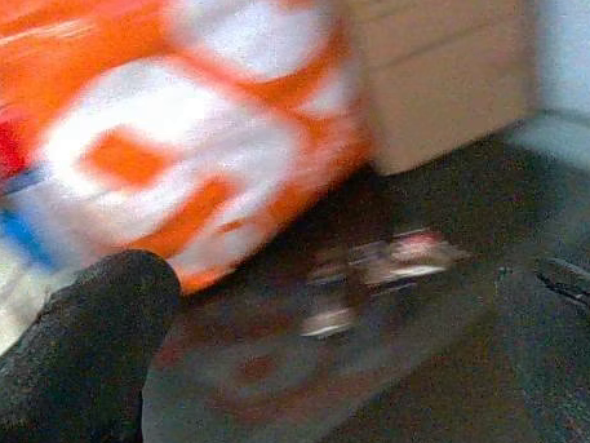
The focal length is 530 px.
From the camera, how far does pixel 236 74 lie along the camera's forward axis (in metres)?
0.437

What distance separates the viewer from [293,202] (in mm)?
521

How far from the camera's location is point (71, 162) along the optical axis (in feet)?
1.371

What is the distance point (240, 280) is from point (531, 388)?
440mm

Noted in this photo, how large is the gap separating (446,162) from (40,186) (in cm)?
41.3

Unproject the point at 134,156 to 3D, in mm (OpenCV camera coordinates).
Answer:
(-129, -52, 425)

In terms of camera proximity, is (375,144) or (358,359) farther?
(375,144)

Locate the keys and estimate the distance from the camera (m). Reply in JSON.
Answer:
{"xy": [378, 270], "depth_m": 0.464}

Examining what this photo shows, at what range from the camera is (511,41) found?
52.9 cm

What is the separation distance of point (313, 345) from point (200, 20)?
0.271 m

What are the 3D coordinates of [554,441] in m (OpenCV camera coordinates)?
(0.039, 0.033, 0.077)

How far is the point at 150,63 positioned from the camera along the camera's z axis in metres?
0.402

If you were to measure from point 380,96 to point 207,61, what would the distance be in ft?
0.583

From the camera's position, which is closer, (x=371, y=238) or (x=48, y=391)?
(x=48, y=391)

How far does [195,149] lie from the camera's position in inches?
17.43

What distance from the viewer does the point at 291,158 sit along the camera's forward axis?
1.635ft

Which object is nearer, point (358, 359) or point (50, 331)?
point (50, 331)

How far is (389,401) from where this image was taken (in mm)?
385
